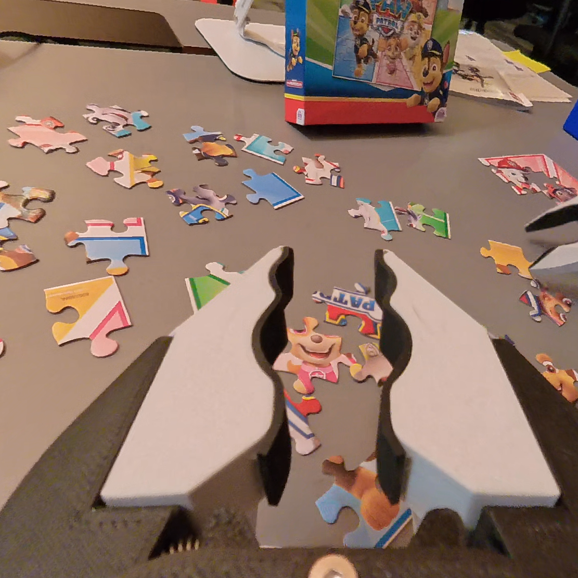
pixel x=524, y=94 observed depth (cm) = 62.6
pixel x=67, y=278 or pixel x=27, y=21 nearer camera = pixel x=67, y=278
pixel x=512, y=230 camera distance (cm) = 36.0
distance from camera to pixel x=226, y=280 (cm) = 26.7
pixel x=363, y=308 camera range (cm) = 26.8
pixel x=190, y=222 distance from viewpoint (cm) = 29.7
